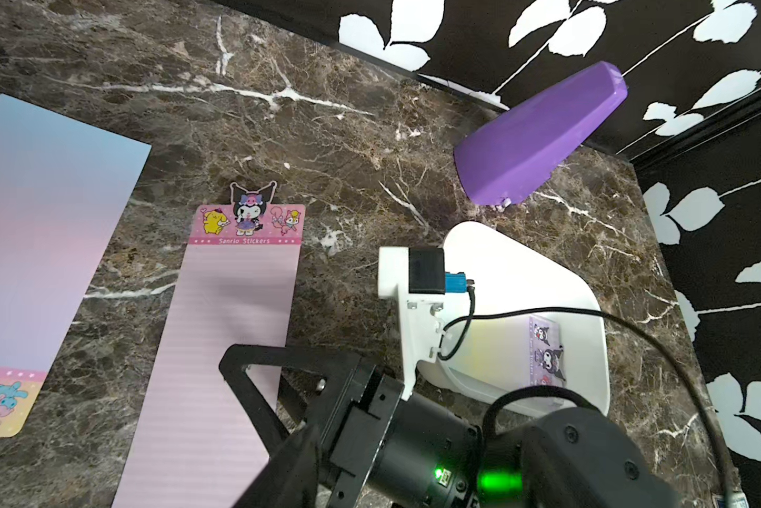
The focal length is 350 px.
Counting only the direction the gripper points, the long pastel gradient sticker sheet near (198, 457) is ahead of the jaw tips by 9.7 cm.
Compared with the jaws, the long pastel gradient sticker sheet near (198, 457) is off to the left.
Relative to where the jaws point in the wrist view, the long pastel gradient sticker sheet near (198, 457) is 15.4 cm down.
